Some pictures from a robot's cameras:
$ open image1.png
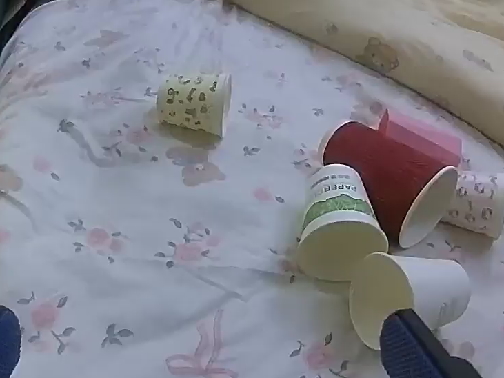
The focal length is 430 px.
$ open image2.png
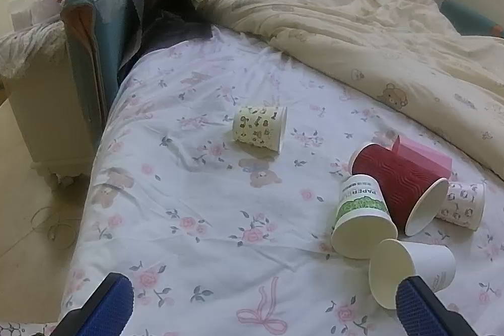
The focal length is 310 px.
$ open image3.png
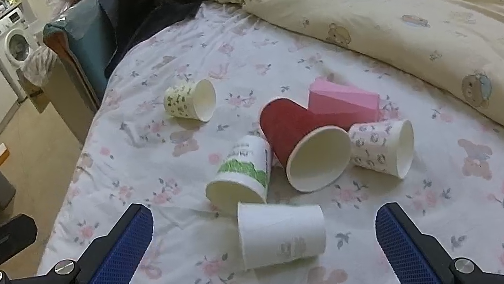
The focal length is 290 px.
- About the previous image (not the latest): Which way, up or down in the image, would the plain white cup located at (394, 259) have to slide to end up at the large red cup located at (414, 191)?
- up
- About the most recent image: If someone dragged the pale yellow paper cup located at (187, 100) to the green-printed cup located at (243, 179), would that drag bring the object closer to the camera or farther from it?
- closer
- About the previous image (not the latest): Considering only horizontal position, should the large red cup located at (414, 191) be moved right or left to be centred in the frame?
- left
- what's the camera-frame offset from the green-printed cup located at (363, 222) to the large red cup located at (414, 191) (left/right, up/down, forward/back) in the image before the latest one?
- right: 2.8 in, up: 1.3 in, forward: 0.7 in
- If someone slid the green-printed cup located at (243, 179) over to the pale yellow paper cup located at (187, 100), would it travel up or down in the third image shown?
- up
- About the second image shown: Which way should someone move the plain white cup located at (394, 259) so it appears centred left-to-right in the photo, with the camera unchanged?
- left
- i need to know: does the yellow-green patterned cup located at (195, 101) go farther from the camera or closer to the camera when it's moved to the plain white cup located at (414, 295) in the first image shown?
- closer
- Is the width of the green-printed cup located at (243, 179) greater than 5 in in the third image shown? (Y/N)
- N
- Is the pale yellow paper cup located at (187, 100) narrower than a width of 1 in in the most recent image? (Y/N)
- N
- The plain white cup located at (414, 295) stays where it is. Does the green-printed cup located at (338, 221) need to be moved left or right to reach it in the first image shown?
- right
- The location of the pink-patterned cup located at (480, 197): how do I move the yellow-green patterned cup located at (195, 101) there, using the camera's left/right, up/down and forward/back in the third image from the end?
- right: 10.9 in, down: 3.8 in, back: 2.8 in
